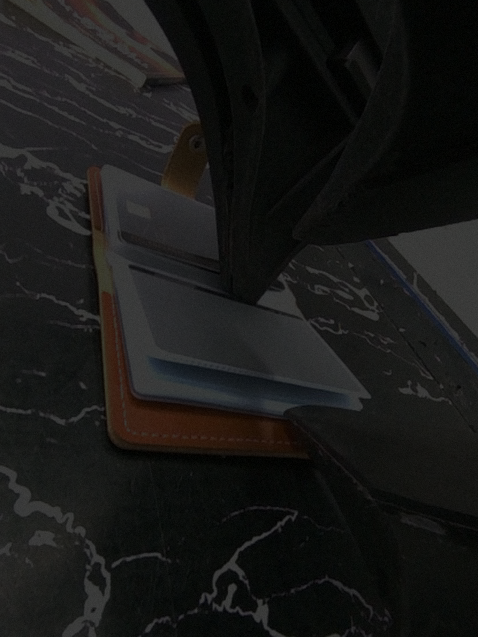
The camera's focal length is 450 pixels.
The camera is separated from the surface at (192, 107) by 475 mm.
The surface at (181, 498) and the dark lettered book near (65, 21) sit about 465 mm from each other.
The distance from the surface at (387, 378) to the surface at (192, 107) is 374 mm.
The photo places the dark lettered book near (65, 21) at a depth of 416 mm.
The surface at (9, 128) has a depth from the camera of 217 mm.
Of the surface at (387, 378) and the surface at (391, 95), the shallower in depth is the surface at (391, 95).
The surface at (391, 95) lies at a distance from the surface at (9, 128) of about 210 mm.
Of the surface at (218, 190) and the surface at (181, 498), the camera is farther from the surface at (218, 190).
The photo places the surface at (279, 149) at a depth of 170 mm.
